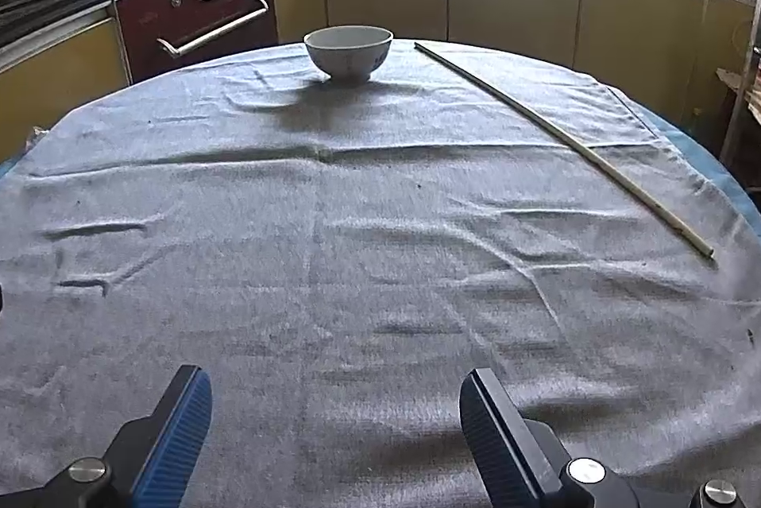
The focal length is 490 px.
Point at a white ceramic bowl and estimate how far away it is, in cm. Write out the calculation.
Pixel: (347, 51)
Edge pixels: (309, 54), (387, 54)
Size in pixels = 387 - 309 = 78 px
Actual size ≈ 9.8 cm
Distance = focal length * actual size / size in pixels = 490 * 9.8 / 78 = 61.6 cm
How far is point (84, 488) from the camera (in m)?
0.07
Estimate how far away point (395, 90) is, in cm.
57.9
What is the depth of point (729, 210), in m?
0.32
